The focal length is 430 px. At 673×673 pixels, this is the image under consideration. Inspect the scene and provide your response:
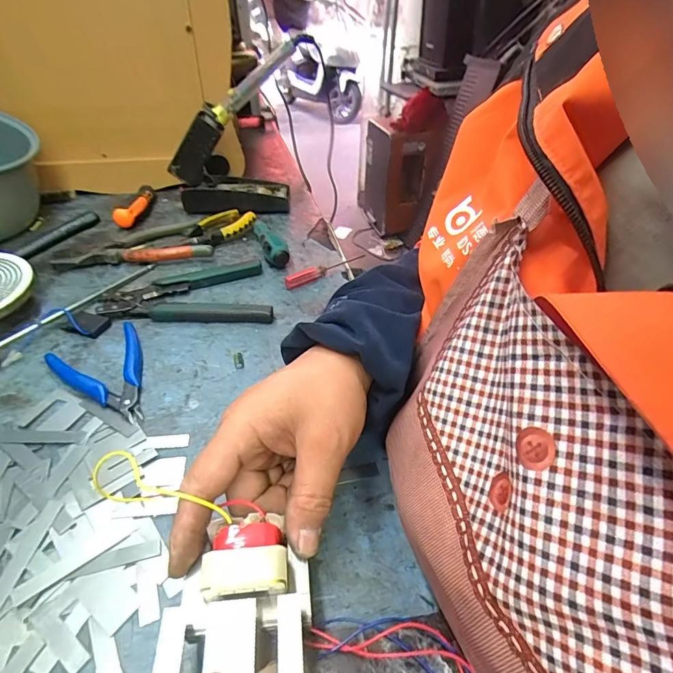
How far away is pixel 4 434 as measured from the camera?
338 millimetres

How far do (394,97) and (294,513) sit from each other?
277.1cm

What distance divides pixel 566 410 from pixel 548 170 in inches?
3.82

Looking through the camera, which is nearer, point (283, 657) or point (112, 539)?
point (283, 657)

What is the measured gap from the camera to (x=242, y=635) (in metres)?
0.204

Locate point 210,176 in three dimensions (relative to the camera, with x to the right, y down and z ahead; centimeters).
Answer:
(-20.3, -25.8, 68.6)

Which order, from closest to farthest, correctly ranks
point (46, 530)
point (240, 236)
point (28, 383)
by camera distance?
1. point (46, 530)
2. point (28, 383)
3. point (240, 236)

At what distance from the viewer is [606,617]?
5.52 inches

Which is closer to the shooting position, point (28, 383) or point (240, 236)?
point (28, 383)

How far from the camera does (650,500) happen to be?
13.9 cm

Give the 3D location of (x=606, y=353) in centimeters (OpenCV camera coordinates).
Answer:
(9.3, 0.6, 14.6)

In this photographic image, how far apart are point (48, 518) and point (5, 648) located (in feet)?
0.236

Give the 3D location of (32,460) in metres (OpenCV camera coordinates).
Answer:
(-0.230, 0.094, 0.322)

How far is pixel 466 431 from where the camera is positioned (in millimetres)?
220

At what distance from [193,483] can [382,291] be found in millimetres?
189

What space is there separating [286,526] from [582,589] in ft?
0.482

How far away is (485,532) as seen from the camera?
0.190 meters

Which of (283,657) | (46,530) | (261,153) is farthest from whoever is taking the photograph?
(261,153)

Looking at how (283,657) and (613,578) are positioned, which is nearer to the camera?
(613,578)

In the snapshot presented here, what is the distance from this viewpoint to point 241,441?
0.239 metres

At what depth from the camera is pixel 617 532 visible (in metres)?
0.144

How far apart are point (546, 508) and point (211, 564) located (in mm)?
162

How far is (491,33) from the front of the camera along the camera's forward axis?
2214 mm
